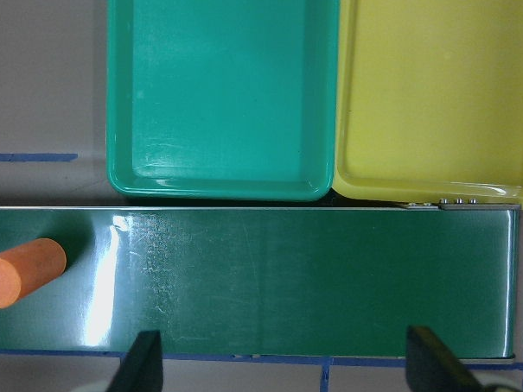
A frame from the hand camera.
By how much should the gripper move forward to bring its tips level with the orange cylinder?
Answer:
Approximately 18.1 cm.
The gripper must shift which way to line up with the orange cylinder, left or right?
Answer:
Left, as far as I can tell.
